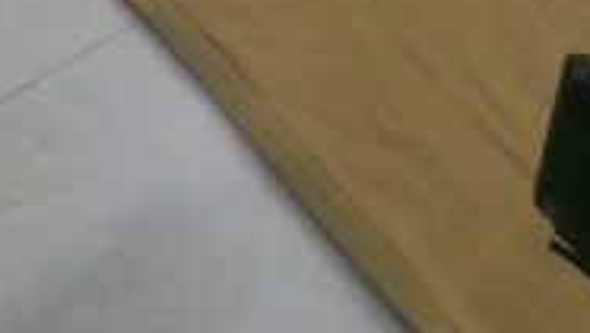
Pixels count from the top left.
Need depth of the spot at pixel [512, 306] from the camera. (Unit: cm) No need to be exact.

15 cm, roughly.

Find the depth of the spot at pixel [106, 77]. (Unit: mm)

Around 148 mm.

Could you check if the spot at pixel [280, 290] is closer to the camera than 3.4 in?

No

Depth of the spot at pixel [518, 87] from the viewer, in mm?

Close to 168 mm.

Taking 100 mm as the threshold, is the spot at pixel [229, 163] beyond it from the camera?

Yes

